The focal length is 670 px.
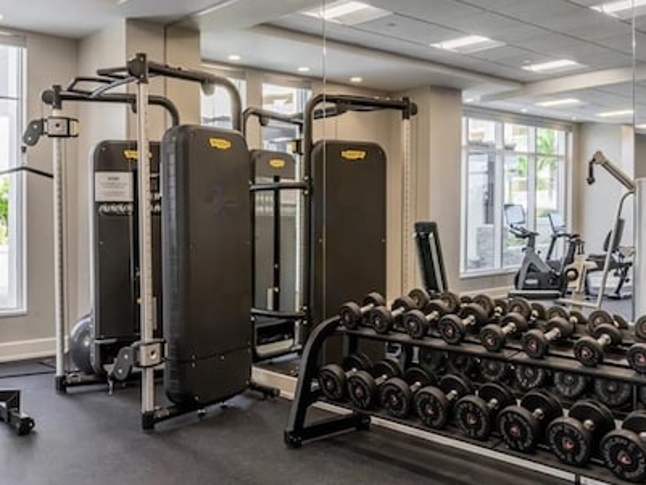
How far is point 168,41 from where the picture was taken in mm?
6111

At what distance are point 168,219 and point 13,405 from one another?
60.2 inches

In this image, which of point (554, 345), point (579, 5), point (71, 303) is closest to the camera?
point (554, 345)

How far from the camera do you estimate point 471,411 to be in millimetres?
3330

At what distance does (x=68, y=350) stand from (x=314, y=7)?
3652 millimetres

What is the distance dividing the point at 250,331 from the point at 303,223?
33.6 inches

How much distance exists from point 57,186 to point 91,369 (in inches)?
58.3

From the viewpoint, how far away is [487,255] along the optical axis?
4.75 meters

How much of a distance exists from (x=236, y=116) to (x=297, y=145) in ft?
2.18

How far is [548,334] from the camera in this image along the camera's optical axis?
331 centimetres

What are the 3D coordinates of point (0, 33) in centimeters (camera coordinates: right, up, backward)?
(-303, 197, -614)

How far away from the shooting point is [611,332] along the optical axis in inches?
125

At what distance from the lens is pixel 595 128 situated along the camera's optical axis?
3.99 m

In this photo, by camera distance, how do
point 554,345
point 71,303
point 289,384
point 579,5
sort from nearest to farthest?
point 554,345, point 579,5, point 289,384, point 71,303

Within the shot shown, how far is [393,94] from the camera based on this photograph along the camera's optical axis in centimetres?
516

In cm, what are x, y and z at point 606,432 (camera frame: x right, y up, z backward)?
(124, -83, -303)

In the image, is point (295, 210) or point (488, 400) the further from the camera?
point (295, 210)

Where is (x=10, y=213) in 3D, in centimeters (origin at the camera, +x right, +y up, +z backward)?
(-300, 28, -635)

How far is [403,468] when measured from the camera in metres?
3.59

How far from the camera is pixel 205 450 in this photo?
12.7ft

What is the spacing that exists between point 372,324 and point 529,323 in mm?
886

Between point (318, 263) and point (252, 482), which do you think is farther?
point (318, 263)

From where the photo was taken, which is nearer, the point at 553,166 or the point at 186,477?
the point at 186,477
